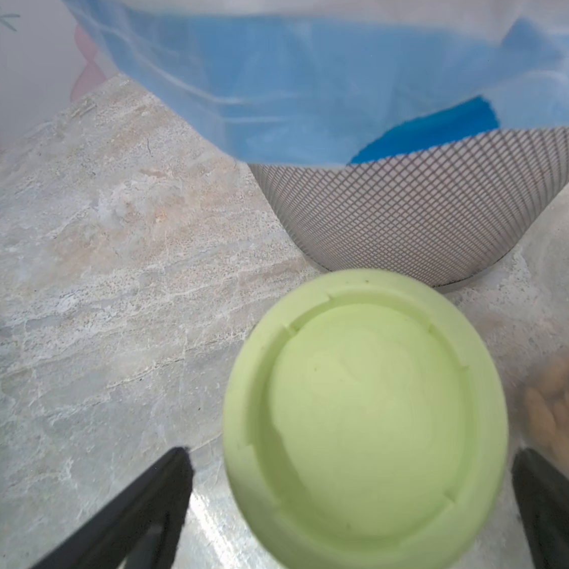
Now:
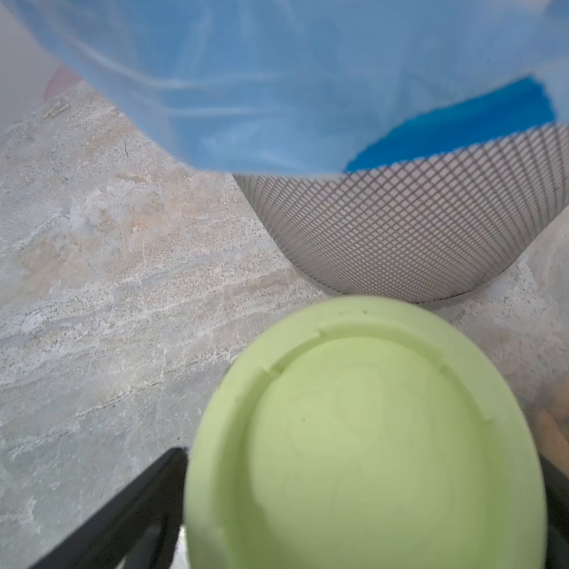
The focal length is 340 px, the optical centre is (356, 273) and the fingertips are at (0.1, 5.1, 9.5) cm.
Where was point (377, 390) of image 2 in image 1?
[375, 342]
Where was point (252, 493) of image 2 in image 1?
[274, 423]
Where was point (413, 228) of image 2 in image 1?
[410, 216]
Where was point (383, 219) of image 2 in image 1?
[384, 207]
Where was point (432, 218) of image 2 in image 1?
[427, 207]
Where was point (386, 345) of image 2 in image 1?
[384, 310]
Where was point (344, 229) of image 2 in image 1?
[351, 215]
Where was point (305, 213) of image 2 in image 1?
[318, 201]
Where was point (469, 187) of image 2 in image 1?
[457, 179]
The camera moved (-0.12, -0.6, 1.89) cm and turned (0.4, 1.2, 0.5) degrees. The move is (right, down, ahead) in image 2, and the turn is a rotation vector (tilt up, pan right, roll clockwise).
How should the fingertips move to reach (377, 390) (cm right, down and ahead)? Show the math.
Same point in image 1: (375, 342)
Lens distortion: small
Without the rotation = (375, 342) rotated by (-0.4, -1.2, -0.5) degrees = (368, 344)
Disparity in y = 344 - 390 = -46 px
Pixels from centre = 344 - 273 = 71 px
Depth = (focal length × move down - pixels from centre × move ahead) / disparity = (340 × (-0.6) - 71 × 1.89) / (-46) = (-204 - 134.19) / (-46) = -338.19 / (-46) = 7.4 cm
Right of the camera = (x - centre x) × depth / focal length = (377 - 356) × 7.4 / 340 = 0.5 cm
Down from the camera = (y - centre y) × depth / focal length = (390 - 273) × 7.4 / 340 = 2.5 cm
Offset = (right, down, depth) - fingertips = (0.5, 2.5, 7.4) - (0.1, 5.1, 9.5) = (0.4, -2.6, -2.1) cm
Between the fingers? no
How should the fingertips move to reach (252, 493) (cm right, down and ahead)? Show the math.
Same point in image 1: (274, 423)
Lens distortion: small
Without the rotation = (274, 423) rotated by (-0.4, -1.2, -0.5) degrees = (267, 427)
Disparity in y = 427 - 493 = -66 px
Pixels from centre = 427 - 273 = 154 px
Depth = (focal length × move down - pixels from centre × move ahead) / disparity = (340 × (-0.6) - 154 × 1.89) / (-66) = (-204 - 291.06) / (-66) = -495.06 / (-66) = 7.5 cm
Right of the camera ≈ -2.3 cm
Down from the camera ≈ 4.6 cm
Offset = (right, down, depth) - fingertips = (-2.3, 4.6, 7.5) - (0.1, 5.1, 9.5) = (-2.4, -0.5, -2.0) cm
Between the fingers? maybe
